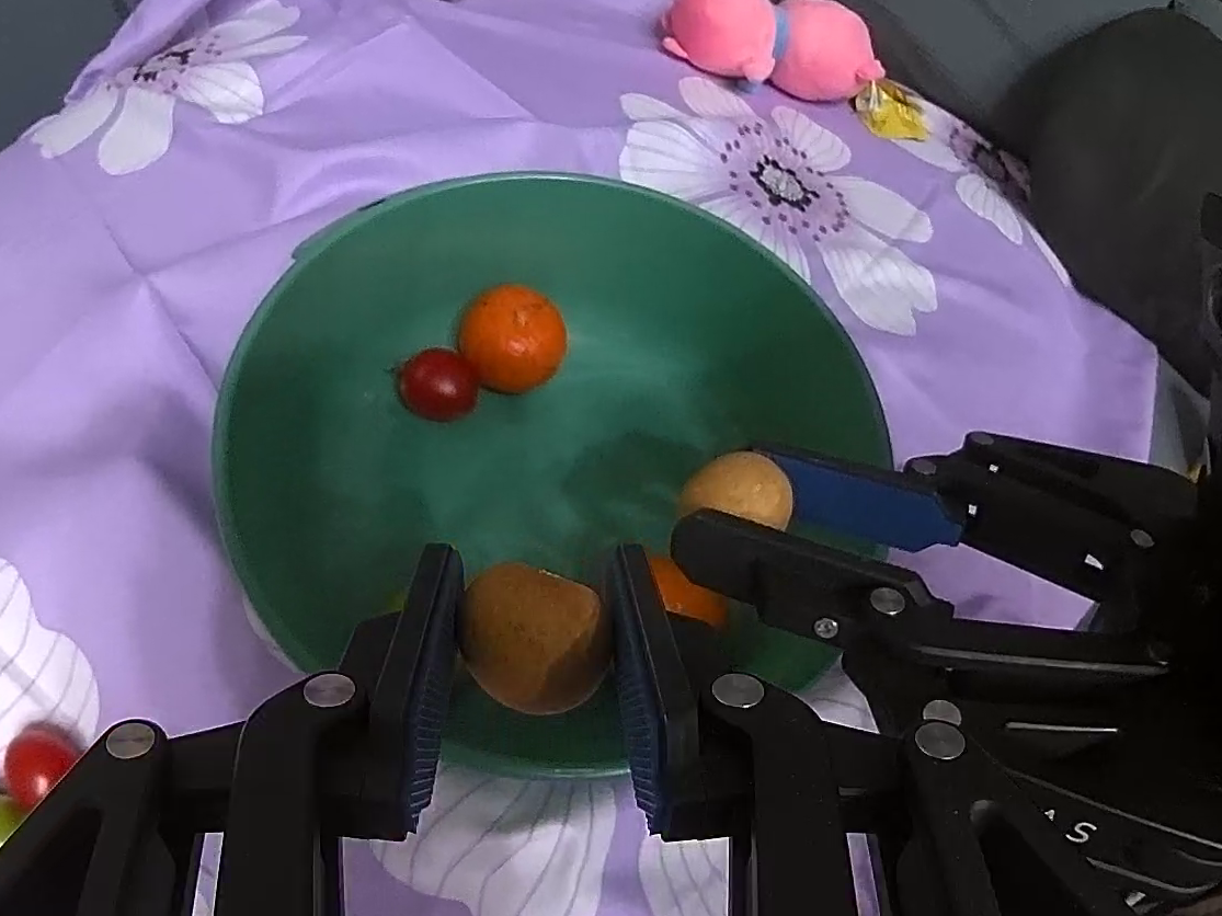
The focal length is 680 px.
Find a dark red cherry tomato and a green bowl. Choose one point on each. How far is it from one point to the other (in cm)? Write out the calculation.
Dark red cherry tomato: pixel (440, 387), depth ≈ 25.7 cm
Green bowl: pixel (701, 347), depth ≈ 27.4 cm
Offset in the image plane ≈ 10.6 cm
Depth offset = 27.4 − 25.7 = 1.7 cm
Distance = √(offset in the image plane² + depth offset²) = √(10.6² + 1.7²) = 10.7 cm
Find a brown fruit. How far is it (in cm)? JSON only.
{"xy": [537, 644], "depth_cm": 9.9}
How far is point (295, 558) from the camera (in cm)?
19.4
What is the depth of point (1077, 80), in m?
0.40
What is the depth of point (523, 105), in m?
0.41
